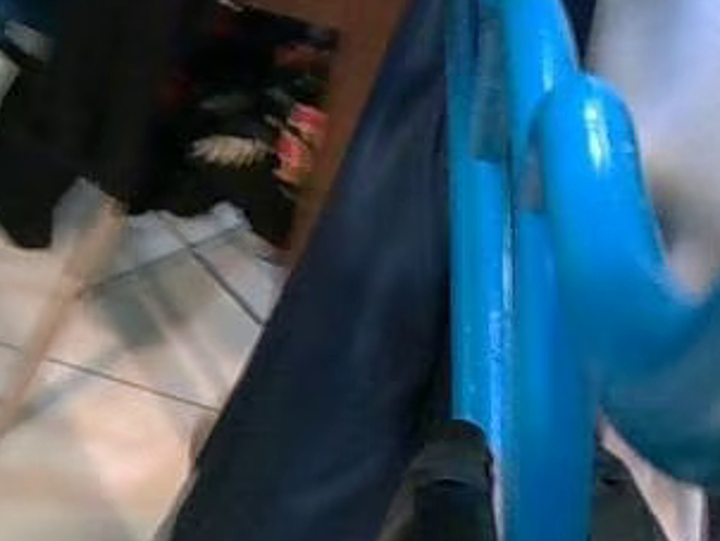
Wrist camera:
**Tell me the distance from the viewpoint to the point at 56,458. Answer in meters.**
The point at 56,458 sits about 1.053 metres away.

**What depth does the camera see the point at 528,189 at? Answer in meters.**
I'd estimate 0.075 metres.

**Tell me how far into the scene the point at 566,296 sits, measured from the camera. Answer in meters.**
It's about 0.069 metres away.

